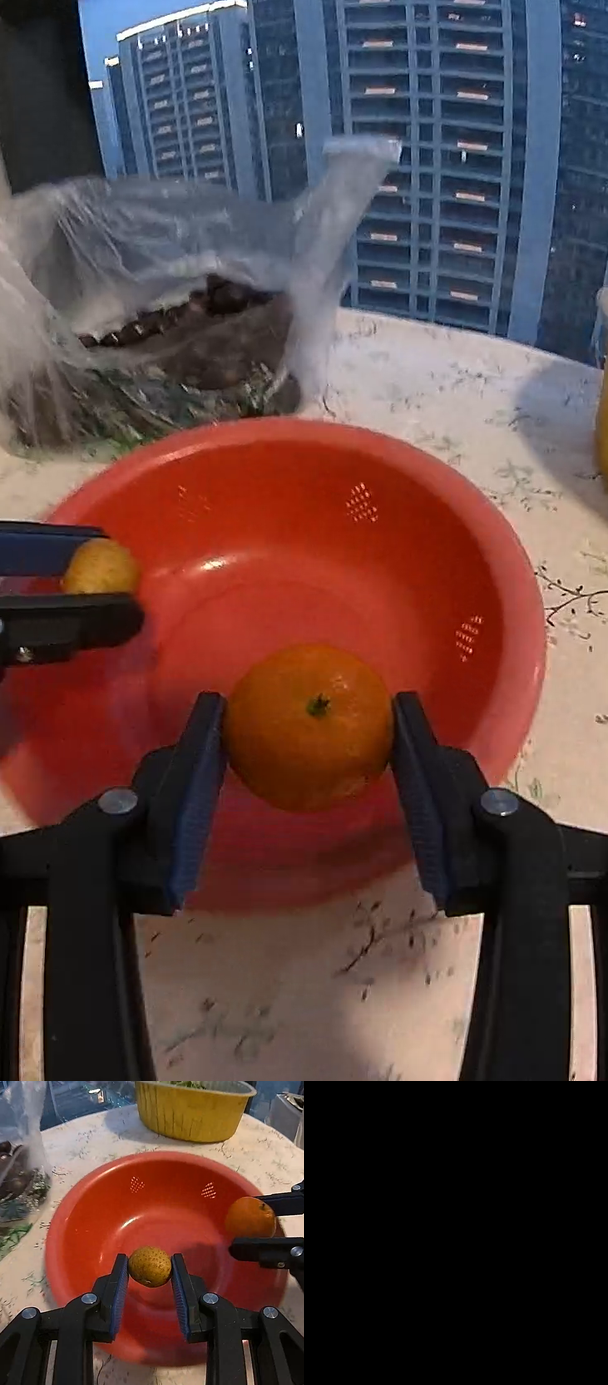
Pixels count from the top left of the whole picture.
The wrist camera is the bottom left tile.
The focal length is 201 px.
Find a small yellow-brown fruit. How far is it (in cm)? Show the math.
Position in the image: (149, 1266)
Edge pixels: (128, 1267), (171, 1267)
Span in pixels = 171 − 128 = 43 px
Real span ≈ 2.5 cm
Depth = focal length × real span ÷ span in pixels = 201 × 2.5 ÷ 43 = 11.7 cm
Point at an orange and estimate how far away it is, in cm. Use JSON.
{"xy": [249, 1217], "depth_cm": 13.1}
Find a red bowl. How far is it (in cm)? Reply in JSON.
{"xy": [155, 1209], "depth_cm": 22.4}
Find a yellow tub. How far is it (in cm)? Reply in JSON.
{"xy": [188, 1109], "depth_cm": 27.7}
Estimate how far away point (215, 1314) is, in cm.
7.0
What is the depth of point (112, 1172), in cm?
19.3
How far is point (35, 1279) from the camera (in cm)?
17.2
